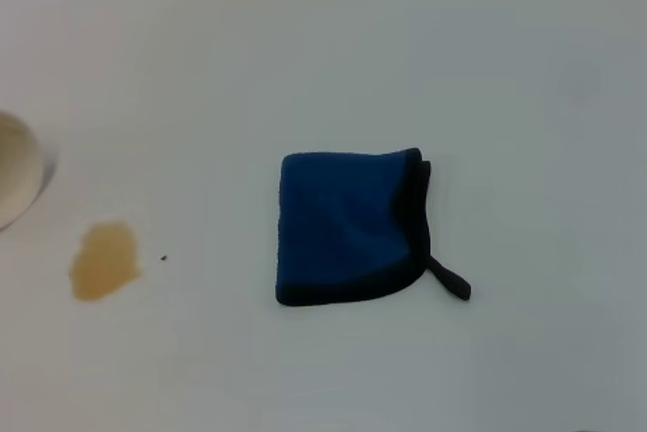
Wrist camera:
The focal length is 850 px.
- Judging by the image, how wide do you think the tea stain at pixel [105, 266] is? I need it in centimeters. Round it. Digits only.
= 5
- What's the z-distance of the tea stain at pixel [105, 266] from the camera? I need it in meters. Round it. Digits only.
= 0.60
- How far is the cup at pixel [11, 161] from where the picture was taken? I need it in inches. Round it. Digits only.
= 25
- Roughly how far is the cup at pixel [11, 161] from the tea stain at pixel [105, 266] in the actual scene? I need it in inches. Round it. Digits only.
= 5
